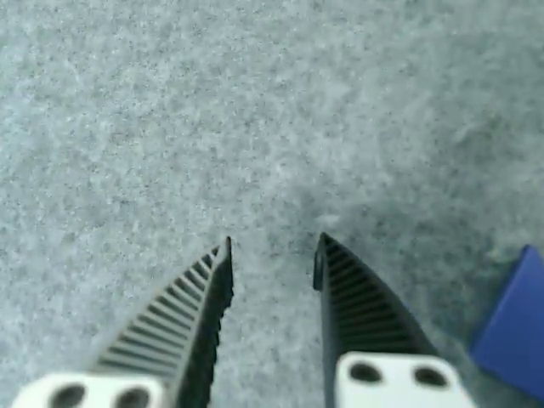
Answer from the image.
What's the range from the camera to the spot at (x=76, y=257)? (in cm) A rough figure will do. Use a full sentence.
From where the picture was taken, the spot at (x=76, y=257) is about 19 centimeters away.
Hey, which is nearer the camera, the spot at (x=521, y=281) or the spot at (x=231, y=333)? Use a full sentence.
Measured from the camera, the closer of the spot at (x=521, y=281) and the spot at (x=231, y=333) is the spot at (x=521, y=281).
Find the depth of the spot at (x=318, y=172). (in cm) A rough figure will do. Use a full sentence.
Looking through the camera, the spot at (x=318, y=172) is about 17 centimeters away.
Quick sanity check: the spot at (x=167, y=182) more than 30 centimeters out from the camera? (Y/N)
N
